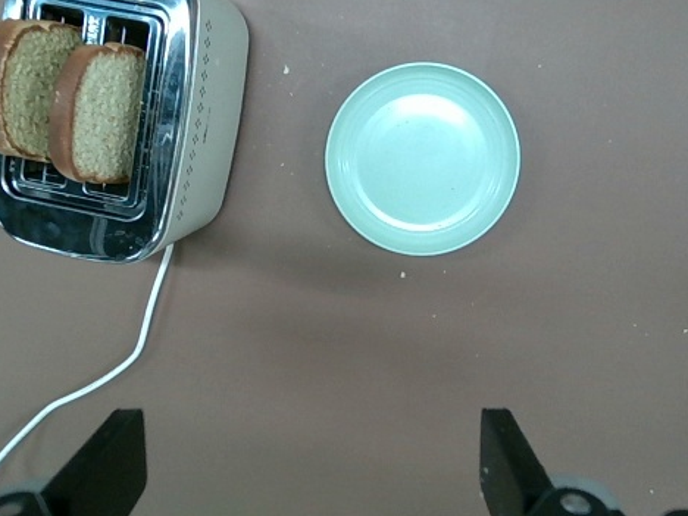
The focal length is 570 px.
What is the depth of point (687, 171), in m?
0.593
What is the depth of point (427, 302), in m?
0.630
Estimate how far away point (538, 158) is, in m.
0.600
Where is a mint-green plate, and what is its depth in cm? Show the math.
Position in the image: (422, 147)
Endpoints: (325, 158), (519, 158)
Size in pixels = 519 - 325 = 194 px
Real size ~ 19.8 cm
Distance from the camera = focal length * real size / size in pixels = 570 * 19.8 / 194 = 58.2 cm
